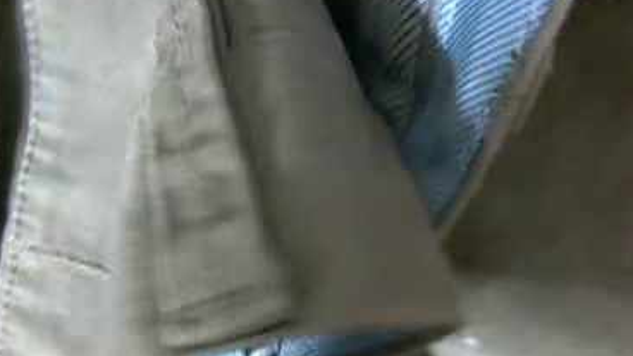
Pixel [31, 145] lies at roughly 13 cm from the camera.
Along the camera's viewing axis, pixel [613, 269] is 11 cm out.
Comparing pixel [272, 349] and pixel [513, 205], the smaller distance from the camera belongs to pixel [272, 349].
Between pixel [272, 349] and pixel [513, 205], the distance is 6 cm.
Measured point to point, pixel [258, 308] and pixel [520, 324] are 6 cm apart.
